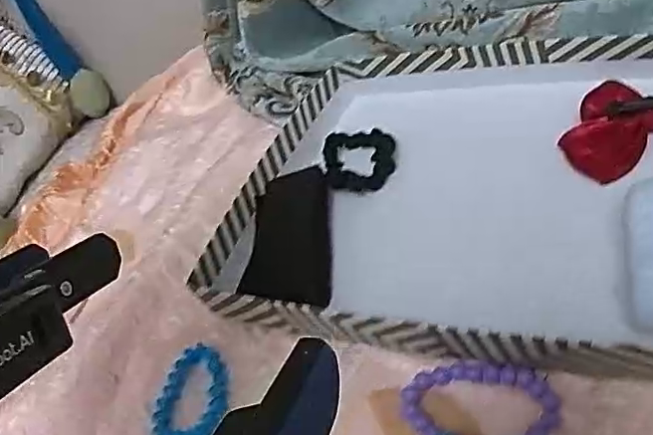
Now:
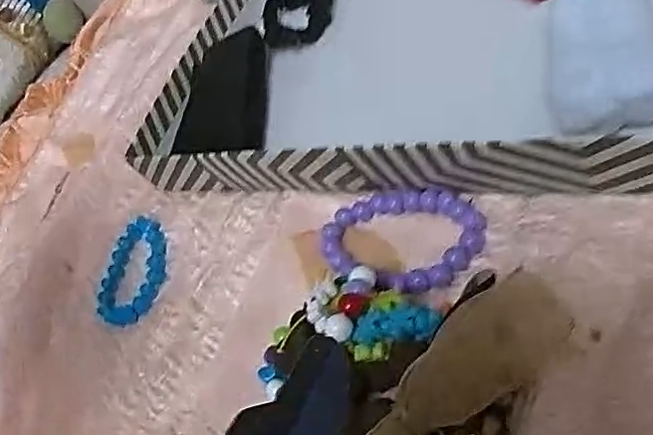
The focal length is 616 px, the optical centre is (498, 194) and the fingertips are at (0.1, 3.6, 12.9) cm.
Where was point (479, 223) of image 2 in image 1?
[556, 402]
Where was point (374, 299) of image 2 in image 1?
out of view
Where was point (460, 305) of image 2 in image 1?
out of view
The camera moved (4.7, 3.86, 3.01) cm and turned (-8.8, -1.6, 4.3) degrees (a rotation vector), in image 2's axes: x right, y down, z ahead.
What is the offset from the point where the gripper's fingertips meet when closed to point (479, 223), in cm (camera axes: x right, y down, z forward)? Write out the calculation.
In image 1: (556, 402)
Lens distortion: small
Without the rotation = (556, 402) rotated by (8.8, 1.6, -4.3) degrees = (582, 296)
Disparity in x = 582 - 479 = 103 px
Pixels from centre = 582 - 498 = 84 px
Depth = (focal length · move right - pixels from centre · move ahead) / disparity = (616 · 4.7 - 84 · 3.01) / 103 = (2895.2 - 252.84) / 103 = 2642.36 / 103 = 25.7 cm
Right of the camera = (x - centre x) · depth / focal length = (479 - 498) · 25.7 / 616 = -0.8 cm
Down from the camera = (y - centre y) · depth / focal length = (223 - 194) · 25.7 / 616 = 1.2 cm
Offset = (right, down, depth) - fingertips = (-0.8, 1.2, 25.7) - (0.1, 3.6, 12.9) = (-0.9, -2.4, 12.8) cm
If I closed now, would that point be between the fingertips? no
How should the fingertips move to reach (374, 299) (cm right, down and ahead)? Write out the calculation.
In image 1: out of view, so can't triangulate
Estimated depth ≈ 21.4 cm
Right of the camera = (x - centre x) · depth / focal length = (374 - 498) · 21.4 / 616 = -4.3 cm
Down from the camera = (y - centre y) · depth / focal length = (299 - 194) · 21.4 / 616 = 3.6 cm
Offset = (right, down, depth) - fingertips = (-4.3, 3.6, 21.4) - (0.1, 3.6, 12.9) = (-4.4, 0.0, 8.5) cm
If I closed now, would that point be between the fingertips? no
